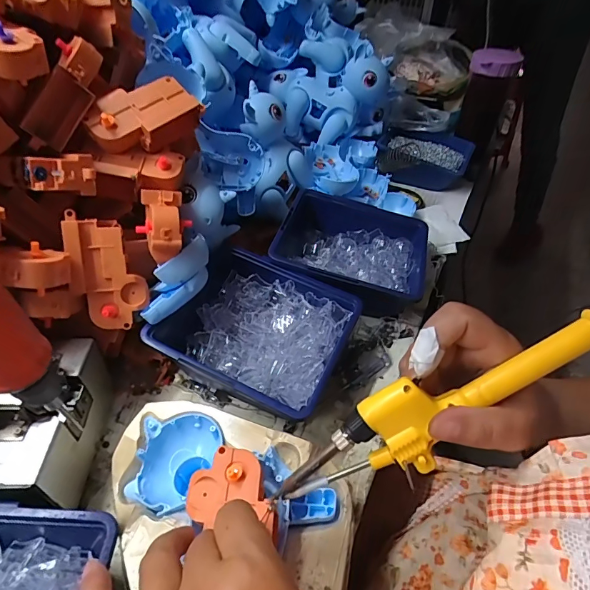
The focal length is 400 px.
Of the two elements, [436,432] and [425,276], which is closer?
[436,432]

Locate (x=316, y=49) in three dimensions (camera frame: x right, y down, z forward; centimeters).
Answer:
(3.2, -36.3, 58.9)

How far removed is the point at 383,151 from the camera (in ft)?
2.021

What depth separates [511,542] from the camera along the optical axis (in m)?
0.189

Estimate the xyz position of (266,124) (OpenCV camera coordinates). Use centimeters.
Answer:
(-3.6, -20.9, 48.9)

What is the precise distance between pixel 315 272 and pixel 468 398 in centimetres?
21.4

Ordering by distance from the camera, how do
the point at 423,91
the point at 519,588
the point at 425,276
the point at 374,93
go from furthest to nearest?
the point at 423,91
the point at 374,93
the point at 425,276
the point at 519,588

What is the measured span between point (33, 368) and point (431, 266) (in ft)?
1.357

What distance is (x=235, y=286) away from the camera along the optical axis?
16.78 inches

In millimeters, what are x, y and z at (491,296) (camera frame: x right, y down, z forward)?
(800, 4, 1623)

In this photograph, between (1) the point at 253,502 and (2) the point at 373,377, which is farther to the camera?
(2) the point at 373,377

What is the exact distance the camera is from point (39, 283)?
293 millimetres

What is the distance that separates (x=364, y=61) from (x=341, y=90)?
0.049 meters

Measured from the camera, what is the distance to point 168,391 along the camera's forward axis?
1.303ft

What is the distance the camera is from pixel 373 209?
1.635 feet

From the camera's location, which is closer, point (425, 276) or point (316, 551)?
point (316, 551)

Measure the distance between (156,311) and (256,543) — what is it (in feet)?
0.716

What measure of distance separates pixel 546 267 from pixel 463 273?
0.332 metres

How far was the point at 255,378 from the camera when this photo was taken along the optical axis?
1.201ft

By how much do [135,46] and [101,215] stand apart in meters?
0.172

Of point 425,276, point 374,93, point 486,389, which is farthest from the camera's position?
point 374,93

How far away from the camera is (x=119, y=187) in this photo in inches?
14.34

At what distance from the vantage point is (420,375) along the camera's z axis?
22.1 centimetres
